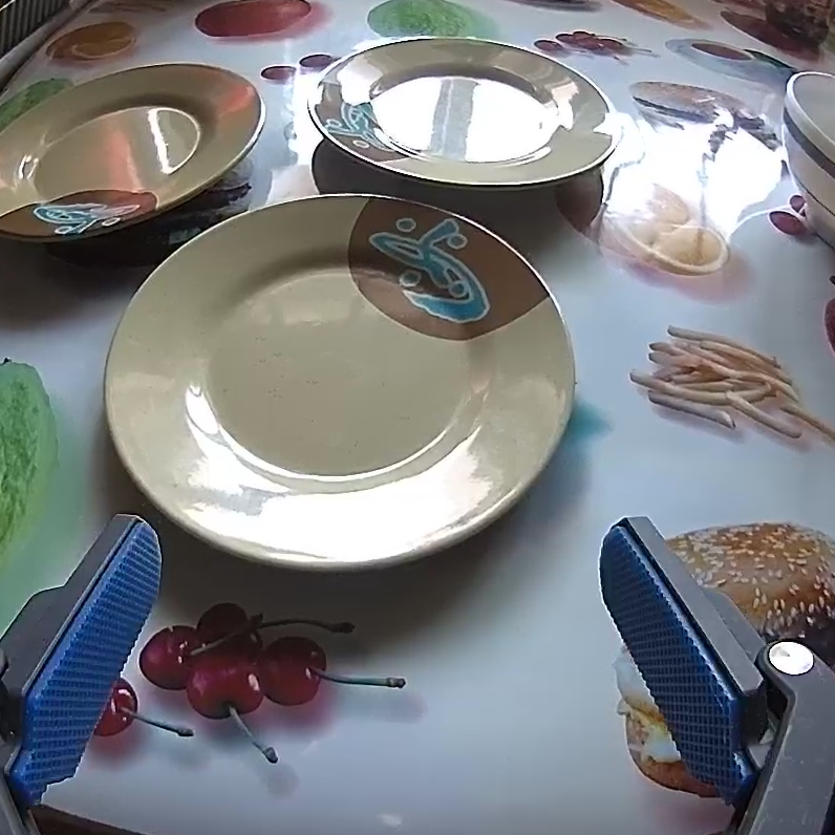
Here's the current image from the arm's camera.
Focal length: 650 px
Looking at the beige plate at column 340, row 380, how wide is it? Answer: approx. 14.6 cm
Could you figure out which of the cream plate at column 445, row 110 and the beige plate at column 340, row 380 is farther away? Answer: the cream plate
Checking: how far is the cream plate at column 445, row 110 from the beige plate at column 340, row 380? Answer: approx. 16.8 cm
